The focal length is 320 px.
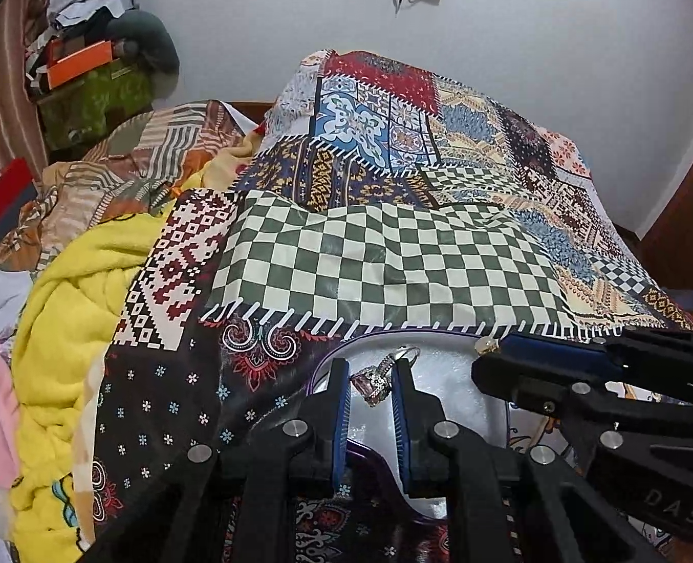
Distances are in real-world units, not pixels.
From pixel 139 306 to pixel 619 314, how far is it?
0.390 m

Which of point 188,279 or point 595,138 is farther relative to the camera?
point 595,138

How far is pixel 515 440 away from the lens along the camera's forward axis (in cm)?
13.8

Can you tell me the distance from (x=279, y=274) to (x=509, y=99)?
1483 millimetres

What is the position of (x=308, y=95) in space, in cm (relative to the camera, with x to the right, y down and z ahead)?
(-6.7, -30.1, 44.5)

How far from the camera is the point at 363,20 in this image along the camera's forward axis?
0.942m

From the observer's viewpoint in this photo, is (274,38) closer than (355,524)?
No

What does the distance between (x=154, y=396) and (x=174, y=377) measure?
17mm

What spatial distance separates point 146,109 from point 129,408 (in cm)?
158.4

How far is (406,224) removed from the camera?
0.793ft

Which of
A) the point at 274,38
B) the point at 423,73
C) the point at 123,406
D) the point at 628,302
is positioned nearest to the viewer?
the point at 123,406

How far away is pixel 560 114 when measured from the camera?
111.7 cm

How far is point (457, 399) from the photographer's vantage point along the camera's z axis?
149mm

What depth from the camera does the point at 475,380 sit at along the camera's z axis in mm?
117

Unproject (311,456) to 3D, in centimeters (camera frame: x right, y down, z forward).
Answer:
(-1.0, 4.4, 7.0)

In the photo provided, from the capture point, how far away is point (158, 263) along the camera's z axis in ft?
0.665

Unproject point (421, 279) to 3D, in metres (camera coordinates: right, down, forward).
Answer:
(0.049, -0.001, 0.201)

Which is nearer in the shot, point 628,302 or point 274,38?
point 628,302

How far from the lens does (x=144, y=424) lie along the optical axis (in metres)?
0.134

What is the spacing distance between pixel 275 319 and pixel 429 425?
11.3 centimetres

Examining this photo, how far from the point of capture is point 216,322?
0.165 metres

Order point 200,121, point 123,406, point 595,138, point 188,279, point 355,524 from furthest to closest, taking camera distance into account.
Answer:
1. point 595,138
2. point 200,121
3. point 188,279
4. point 123,406
5. point 355,524

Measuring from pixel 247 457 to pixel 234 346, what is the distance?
93 millimetres
